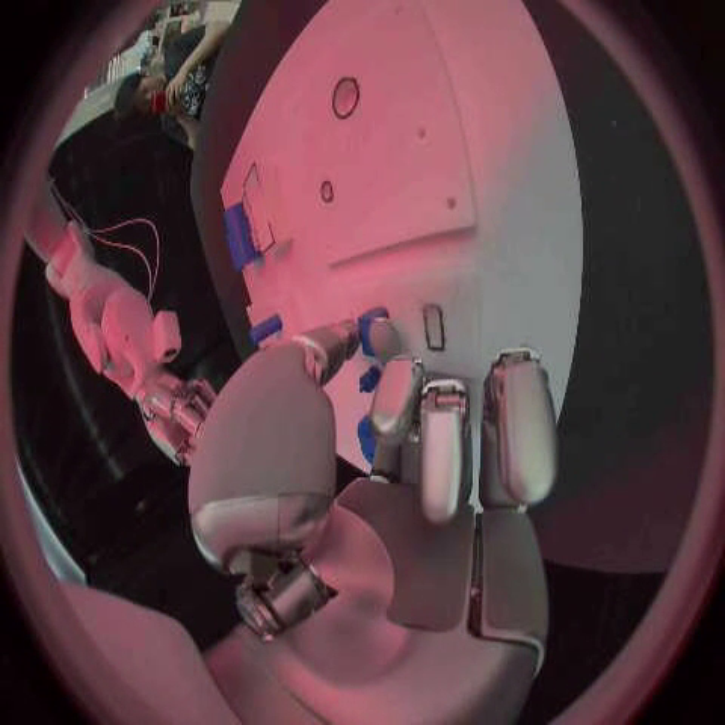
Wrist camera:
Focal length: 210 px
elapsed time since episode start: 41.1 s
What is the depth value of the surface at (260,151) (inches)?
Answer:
about 5.8 inches
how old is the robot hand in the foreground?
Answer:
can't tell from a photo
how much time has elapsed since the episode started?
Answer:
41.1 s
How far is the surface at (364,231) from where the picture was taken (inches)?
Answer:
about 4.5 inches
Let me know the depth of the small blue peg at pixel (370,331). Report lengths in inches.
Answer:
about 4.7 inches
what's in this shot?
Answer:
A robot hand with gray and metallic fingers reaches over a pale board with outlined shapes and some blue pieces, with another robot arm and a person in the background.
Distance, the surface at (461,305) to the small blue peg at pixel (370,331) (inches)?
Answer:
about 2.1 inches
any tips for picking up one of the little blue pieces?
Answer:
Pinch it gently between the thumb and a fingertip, then lift it straight up off the surface.
